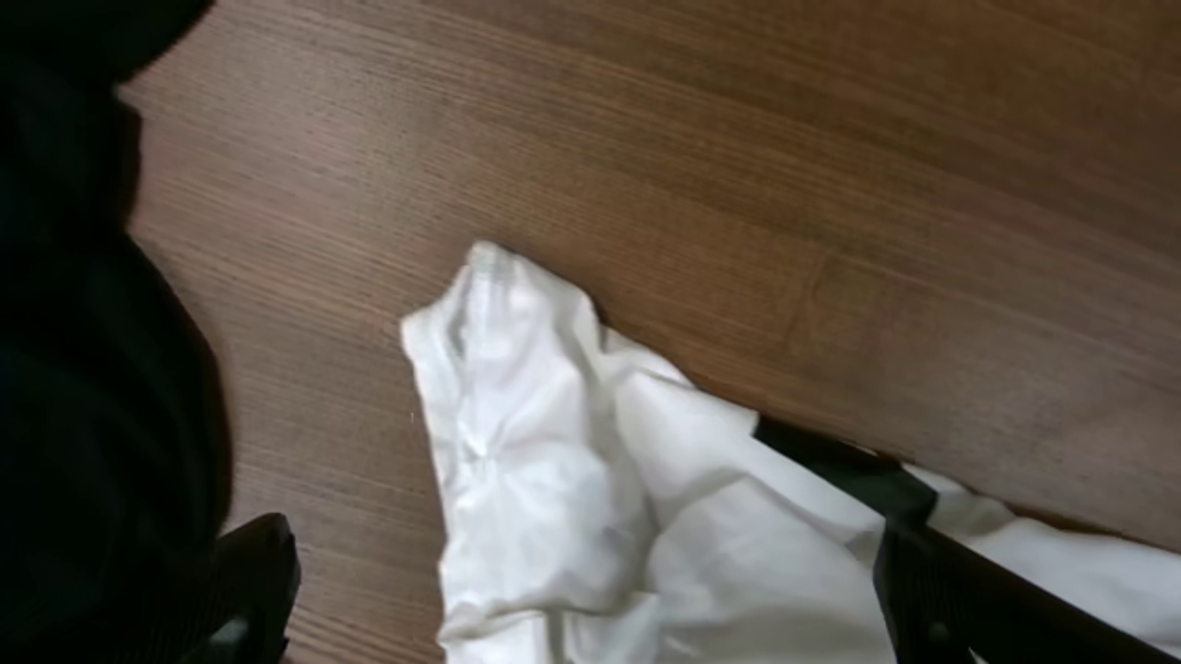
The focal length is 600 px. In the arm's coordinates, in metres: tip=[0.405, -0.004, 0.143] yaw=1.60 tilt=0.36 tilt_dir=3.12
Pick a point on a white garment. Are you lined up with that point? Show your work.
White garment: pixel (654, 545)
Going straight down, the gripper lands at: (581, 386)
Error right in the image ≈ 0.031 m
Error up in the image ≈ -0.070 m
Image right, in the arm's axes = (cos(yaw), sin(yaw)) = (cos(1.60), sin(1.60)) = (-0.029, 1.000)
Image up, in the arm's axes = (-sin(yaw), cos(yaw)) = (-1.000, -0.029)
Move = error right * image right + error up * image up = 0.031 * (-0.029, 1.000) + (-0.070) * (-1.000, -0.029) = (0.069, 0.033) m
Target = tip + move = (0.405, -0.004) + (0.069, 0.033) = (0.474, 0.029) m
Distance to move = sqrt(0.069^2 + 0.033^2) = 0.076 m
Lined up (within 0.02 m)? 0.076 >= 0.02, so no
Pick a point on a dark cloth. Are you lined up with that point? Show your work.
Dark cloth: pixel (113, 412)
Going straight down, the gripper lands at: (581, 386)
Error right in the image ≈ -0.181 m
Error up in the image ≈ -0.013 m
Image right, in the arm's axes = (cos(yaw), sin(yaw)) = (cos(1.60), sin(1.60)) = (-0.029, 1.000)
Image up, in the arm's axes = (-sin(yaw), cos(yaw)) = (-1.000, -0.029)
Move = error right * image right + error up * image up = -0.181 * (-0.029, 1.000) + (-0.013) * (-1.000, -0.029) = (0.018, -0.181) m
Target = tip + move = (0.405, -0.004) + (0.018, -0.181) = (0.423, -0.185) m
Distance to move = sqrt(0.018^2 + (-0.181)^2) = 0.182 m
Lined up (within 0.02 m)? 0.182 >= 0.02, so no
